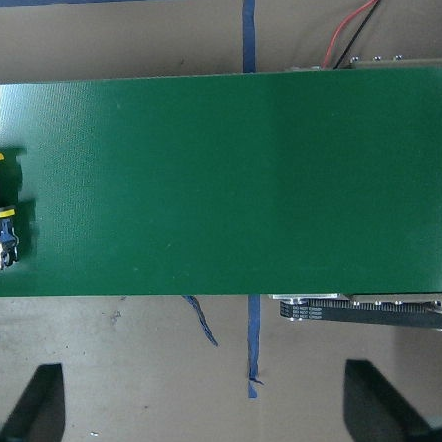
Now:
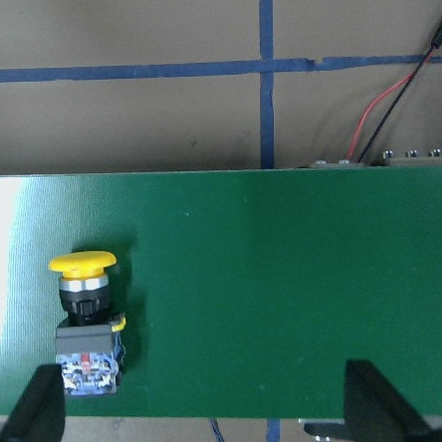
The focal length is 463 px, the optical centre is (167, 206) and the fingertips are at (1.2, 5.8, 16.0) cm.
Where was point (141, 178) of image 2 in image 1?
[120, 83]
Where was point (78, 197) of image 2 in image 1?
[58, 103]
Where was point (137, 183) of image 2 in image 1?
[116, 88]
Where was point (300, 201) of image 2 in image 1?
[273, 101]
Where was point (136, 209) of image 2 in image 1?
[117, 112]
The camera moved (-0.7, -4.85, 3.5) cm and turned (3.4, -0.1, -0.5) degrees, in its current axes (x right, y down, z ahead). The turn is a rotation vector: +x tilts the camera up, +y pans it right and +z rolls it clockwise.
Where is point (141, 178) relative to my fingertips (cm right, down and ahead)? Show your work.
Match in image 1: (120, 83)
Lens distortion: small
Corrected for the turn = (120, 83) rotated by (-3.4, 0.1, 0.5) degrees = (122, 112)
Shift in y = 112 - 178 = -66 px
Pixels from centre = 112 - 206 = -94 px
Depth = (focal length * move down - pixels from centre * move ahead) / shift = (463 * (-4.85) - (-94) * 3.5) / (-66) = (-2245.55 - (-329)) / (-66) = -1916.55 / (-66) = 29.0 cm
Right of the camera = (x - centre x) * depth / focal length = (141 - 167) * 29.0 / 463 = -1.6 cm
Down from the camera = (y - centre y) * depth / focal length = (178 - 206) * 29.0 / 463 = -1.8 cm
From the fingertips = (right, down, depth) - fingertips = (-1.6, -1.8, 29.0) - (1.2, 5.8, 16.0) = (-2.8, -7.6, 13.0) cm
Between the fingers? no
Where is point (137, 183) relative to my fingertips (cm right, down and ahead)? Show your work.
Match in image 1: (116, 88)
Lens distortion: small
Corrected for the turn = (116, 88) rotated by (-3.4, 0.1, 0.5) degrees = (118, 116)
Shift in y = 116 - 183 = -67 px
Pixels from centre = 116 - 206 = -90 px
Depth = (focal length * move down - pixels from centre * move ahead) / shift = (463 * (-4.85) - (-90) * 3.5) / (-67) = (-2245.55 - (-315)) / (-67) = -1930.55 / (-67) = 28.8 cm
Right of the camera = (x - centre x) * depth / focal length = (137 - 167) * 28.8 / 463 = -1.9 cm
Down from the camera = (y - centre y) * depth / focal length = (183 - 206) * 28.8 / 463 = -1.4 cm
From the fingertips = (right, down, depth) - fingertips = (-1.9, -1.4, 28.8) - (1.2, 5.8, 16.0) = (-3.1, -7.2, 12.8) cm
Between the fingers? no
